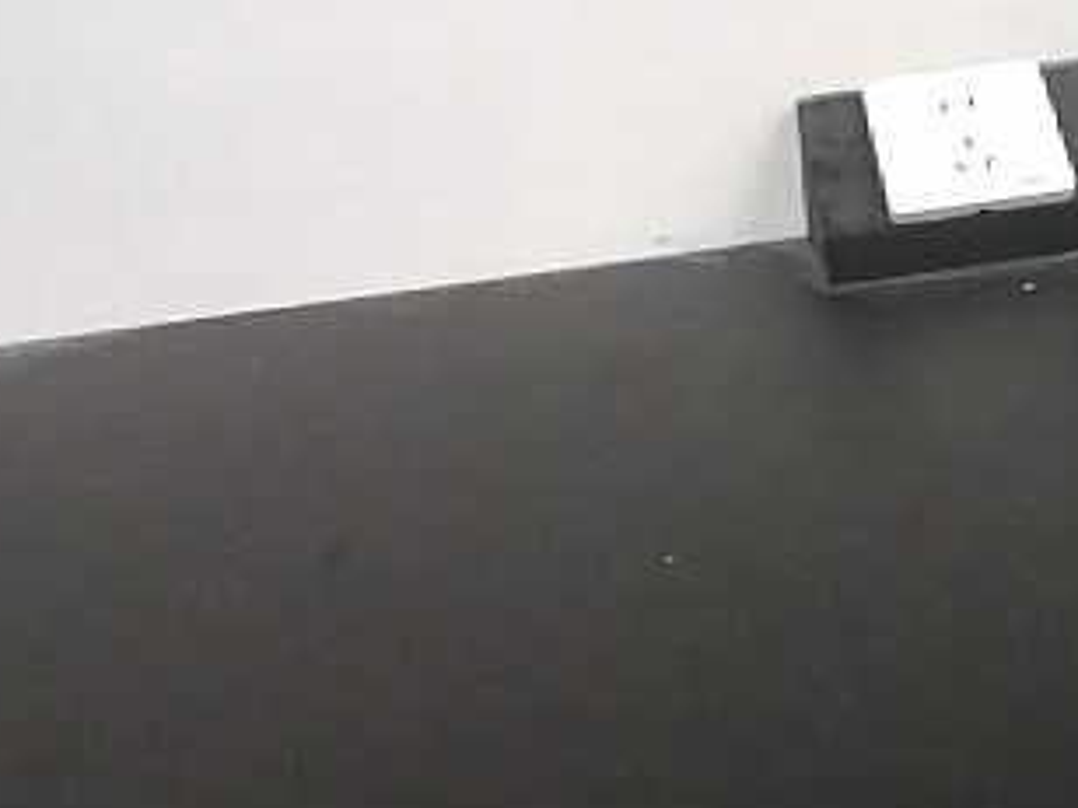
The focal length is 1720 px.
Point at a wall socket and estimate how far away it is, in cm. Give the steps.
Location: (967, 138)
Endpoints: (877, 152), (1058, 127)
Span in pixels = √((1058 − 877)² + (152 − 127)²) = 183 px
Physical span ≈ 8.6 cm
Distance from the camera = focal length × physical span / span in pixels = 1720 × 8.6 / 183 = 80.8 cm
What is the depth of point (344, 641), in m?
0.517
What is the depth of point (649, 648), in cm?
49.8
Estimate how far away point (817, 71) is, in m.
0.839
